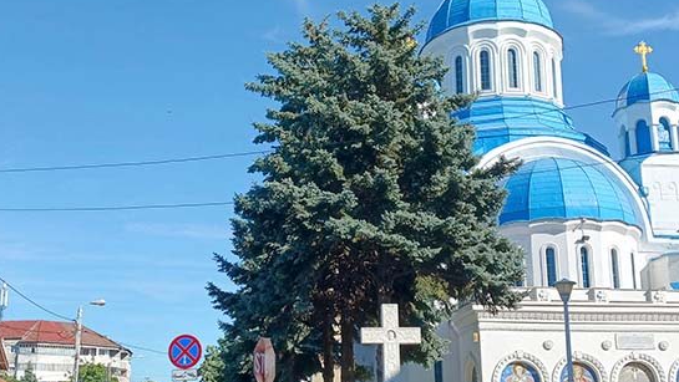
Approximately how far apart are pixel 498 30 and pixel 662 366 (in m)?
20.1

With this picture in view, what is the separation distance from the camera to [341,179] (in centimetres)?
1895

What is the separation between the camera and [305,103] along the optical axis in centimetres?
1978

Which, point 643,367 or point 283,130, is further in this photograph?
point 643,367

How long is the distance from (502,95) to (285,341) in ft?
84.7

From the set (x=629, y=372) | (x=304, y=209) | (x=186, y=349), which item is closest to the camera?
(x=186, y=349)

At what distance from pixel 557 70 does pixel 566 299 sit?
27.9 m

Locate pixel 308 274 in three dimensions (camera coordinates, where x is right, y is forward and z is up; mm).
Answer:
(-697, 18975, -1866)

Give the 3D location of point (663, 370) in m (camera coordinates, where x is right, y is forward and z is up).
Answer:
(11.81, 31.28, -6.55)

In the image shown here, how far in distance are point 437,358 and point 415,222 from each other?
6.25 metres

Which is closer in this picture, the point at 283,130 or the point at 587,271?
the point at 283,130

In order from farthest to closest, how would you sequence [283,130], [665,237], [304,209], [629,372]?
[665,237] > [629,372] > [283,130] > [304,209]

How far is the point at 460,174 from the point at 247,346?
29.9 feet

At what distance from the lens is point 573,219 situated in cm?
3529

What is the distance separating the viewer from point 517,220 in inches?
1414

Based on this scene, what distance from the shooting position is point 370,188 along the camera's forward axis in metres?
19.0

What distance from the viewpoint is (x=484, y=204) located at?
20254 mm

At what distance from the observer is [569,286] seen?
809 inches

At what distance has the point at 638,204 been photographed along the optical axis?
39934mm

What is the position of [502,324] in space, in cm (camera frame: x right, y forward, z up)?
(588, 3078, -481)

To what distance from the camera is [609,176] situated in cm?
4056

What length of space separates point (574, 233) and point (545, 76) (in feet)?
41.7

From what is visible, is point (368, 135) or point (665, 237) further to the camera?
point (665, 237)
